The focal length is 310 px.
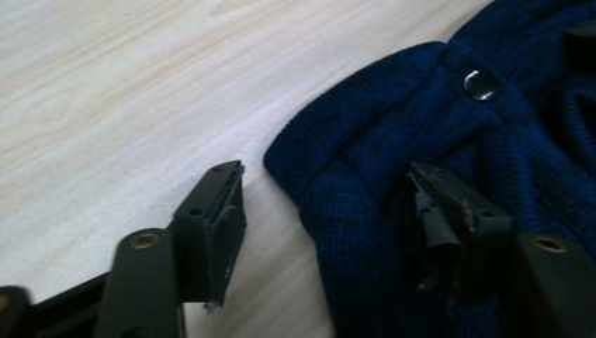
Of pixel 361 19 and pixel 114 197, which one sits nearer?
pixel 114 197

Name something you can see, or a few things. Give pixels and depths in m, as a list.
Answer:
- snap (481, 85): 0.100 m

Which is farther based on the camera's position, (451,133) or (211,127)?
(211,127)

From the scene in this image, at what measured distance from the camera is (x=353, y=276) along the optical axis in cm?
8.0

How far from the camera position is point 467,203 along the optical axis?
66 mm

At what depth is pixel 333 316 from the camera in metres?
0.094

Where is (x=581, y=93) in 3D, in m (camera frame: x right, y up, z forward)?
(0.090, 0.024, 0.096)

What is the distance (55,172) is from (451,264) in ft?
0.426

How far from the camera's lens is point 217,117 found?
12.2 centimetres

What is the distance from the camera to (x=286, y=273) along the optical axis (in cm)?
10.6

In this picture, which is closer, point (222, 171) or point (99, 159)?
point (222, 171)

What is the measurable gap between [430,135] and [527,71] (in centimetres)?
4.8

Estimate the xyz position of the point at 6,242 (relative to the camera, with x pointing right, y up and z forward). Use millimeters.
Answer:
(-97, -24, 101)

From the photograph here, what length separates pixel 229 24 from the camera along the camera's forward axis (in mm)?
136

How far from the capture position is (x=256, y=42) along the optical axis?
13.4cm

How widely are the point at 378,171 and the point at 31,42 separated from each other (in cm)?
14.7

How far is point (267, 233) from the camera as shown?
0.110 meters

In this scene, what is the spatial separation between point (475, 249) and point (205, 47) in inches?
4.88
